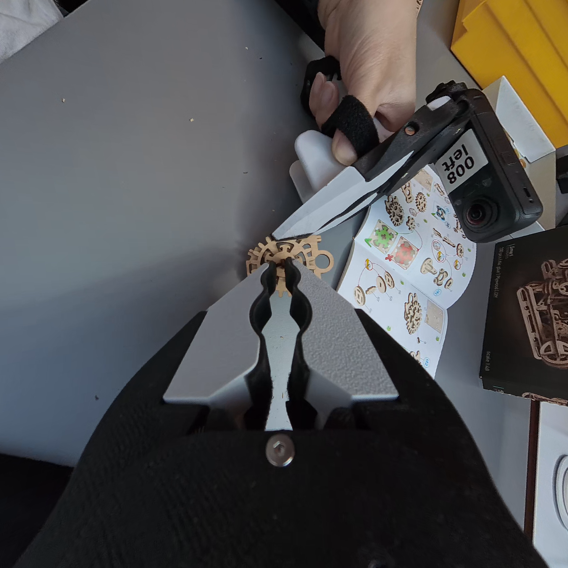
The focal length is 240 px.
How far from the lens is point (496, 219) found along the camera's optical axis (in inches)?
6.72

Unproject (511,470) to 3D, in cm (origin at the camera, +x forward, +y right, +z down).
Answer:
(27.5, 26.2, 21.5)

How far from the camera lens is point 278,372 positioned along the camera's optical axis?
0.17m

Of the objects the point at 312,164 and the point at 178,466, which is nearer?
the point at 178,466

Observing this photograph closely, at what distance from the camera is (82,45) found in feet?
0.48

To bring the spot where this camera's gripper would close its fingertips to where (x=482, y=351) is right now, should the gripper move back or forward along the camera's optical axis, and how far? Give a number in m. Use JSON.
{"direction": "forward", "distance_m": 0.130}

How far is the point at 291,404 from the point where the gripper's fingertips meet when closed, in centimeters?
10.2

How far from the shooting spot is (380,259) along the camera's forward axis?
0.23 metres

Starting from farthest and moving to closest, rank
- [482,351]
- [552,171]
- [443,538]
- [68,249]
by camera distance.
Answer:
1. [552,171]
2. [482,351]
3. [68,249]
4. [443,538]

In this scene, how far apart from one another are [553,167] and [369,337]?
1.808ft

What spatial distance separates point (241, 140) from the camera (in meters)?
0.18

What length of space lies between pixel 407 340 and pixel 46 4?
13.76 inches

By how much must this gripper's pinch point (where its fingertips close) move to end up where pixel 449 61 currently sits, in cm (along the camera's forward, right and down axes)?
(19.6, 24.5, -31.3)

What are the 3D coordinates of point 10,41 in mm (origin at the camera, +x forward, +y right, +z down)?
(131, -150, -133)

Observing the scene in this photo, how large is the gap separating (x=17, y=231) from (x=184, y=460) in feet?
0.49

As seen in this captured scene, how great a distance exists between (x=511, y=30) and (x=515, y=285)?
334 millimetres

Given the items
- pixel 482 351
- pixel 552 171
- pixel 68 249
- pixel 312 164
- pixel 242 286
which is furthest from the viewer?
pixel 552 171

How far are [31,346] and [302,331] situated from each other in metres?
0.14

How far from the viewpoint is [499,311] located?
0.29 meters

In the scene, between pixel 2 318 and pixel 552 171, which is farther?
pixel 552 171

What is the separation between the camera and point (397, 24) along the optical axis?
0.15 m

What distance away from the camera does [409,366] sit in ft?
0.24

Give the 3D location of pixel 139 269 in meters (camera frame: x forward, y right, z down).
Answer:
(0.143, -0.087, -0.009)

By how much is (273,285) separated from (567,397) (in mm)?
289

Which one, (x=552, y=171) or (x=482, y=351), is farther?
(x=552, y=171)

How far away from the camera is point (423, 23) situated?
1.085ft

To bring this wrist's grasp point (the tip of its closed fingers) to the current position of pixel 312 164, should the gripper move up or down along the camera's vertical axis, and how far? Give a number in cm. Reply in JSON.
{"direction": "up", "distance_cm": 6.6}
